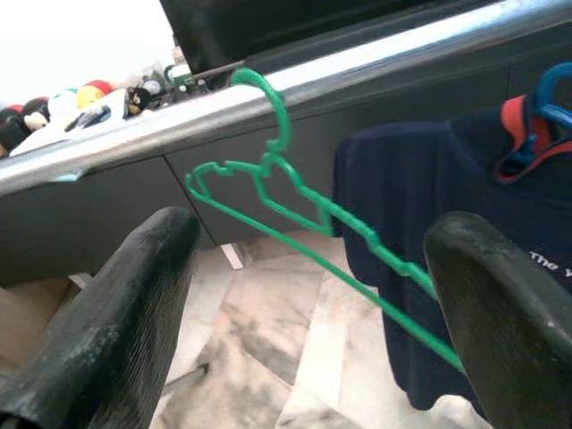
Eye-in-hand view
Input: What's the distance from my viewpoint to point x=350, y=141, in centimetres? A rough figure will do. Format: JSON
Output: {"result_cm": 36}
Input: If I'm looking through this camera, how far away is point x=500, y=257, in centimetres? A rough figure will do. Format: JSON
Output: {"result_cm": 7}
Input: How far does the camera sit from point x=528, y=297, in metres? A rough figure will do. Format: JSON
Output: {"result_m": 0.06}
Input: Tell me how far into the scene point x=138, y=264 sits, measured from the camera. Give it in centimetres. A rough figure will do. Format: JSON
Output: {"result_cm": 7}
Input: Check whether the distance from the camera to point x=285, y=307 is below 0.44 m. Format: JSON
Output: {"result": false}
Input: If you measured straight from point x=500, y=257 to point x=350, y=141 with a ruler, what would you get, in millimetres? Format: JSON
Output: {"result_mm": 302}
